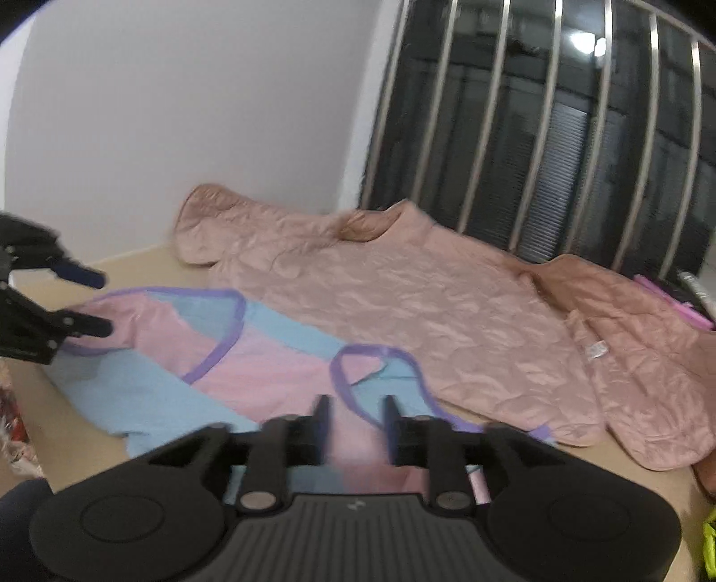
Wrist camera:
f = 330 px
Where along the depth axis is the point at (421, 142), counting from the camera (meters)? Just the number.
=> 0.868
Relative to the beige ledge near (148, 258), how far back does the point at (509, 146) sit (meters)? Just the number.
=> 0.253
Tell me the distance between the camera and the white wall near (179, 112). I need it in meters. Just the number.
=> 0.425
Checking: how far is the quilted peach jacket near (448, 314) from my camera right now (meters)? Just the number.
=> 0.564
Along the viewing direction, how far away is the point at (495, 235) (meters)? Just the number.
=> 0.834
